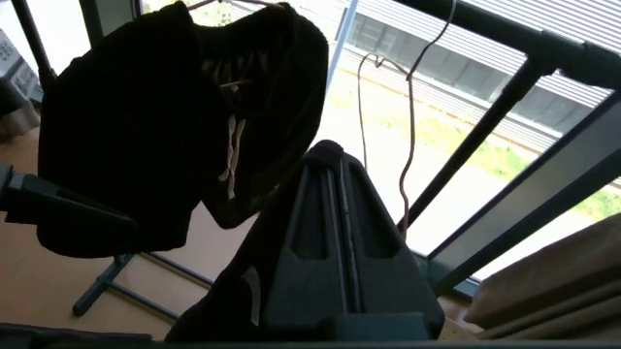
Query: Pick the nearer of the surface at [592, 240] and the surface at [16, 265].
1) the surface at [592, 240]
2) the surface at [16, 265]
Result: 1)
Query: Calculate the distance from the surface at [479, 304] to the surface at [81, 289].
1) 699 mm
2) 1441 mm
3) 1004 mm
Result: 2)
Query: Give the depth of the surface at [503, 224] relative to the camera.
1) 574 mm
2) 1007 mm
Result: 2)
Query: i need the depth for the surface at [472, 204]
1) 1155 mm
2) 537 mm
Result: 1)
